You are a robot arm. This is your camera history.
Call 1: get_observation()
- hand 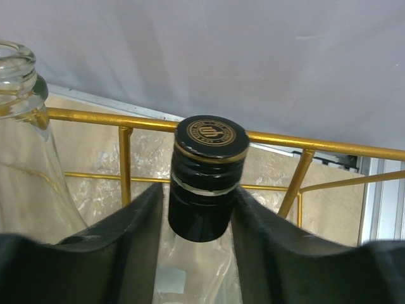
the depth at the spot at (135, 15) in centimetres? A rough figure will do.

about 21cm

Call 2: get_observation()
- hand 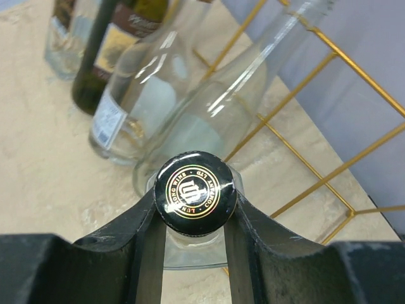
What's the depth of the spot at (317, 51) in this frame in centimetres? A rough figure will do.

about 40cm

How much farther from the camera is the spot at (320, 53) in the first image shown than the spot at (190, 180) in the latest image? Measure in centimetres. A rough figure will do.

9cm

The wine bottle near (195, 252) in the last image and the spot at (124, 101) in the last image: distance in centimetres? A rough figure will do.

about 22cm

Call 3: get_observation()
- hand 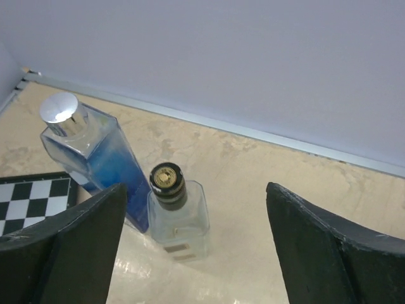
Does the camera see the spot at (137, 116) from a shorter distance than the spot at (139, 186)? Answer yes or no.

no

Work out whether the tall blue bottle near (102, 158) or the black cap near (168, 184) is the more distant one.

the tall blue bottle

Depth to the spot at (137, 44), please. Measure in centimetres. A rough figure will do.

about 50cm

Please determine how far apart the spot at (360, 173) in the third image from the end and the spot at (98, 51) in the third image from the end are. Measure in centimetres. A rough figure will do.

about 33cm

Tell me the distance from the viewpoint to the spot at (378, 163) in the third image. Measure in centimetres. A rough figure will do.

about 54cm

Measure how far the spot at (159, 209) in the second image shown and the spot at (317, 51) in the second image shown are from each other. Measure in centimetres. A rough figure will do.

about 39cm

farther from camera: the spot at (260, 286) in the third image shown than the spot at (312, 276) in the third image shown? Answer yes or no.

yes

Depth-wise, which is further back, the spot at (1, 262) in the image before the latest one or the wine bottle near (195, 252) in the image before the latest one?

the wine bottle near (195, 252) in the image before the latest one

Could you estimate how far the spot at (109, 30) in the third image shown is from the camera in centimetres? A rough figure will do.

about 49cm

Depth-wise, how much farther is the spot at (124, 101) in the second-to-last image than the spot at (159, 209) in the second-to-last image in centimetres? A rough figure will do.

about 21cm

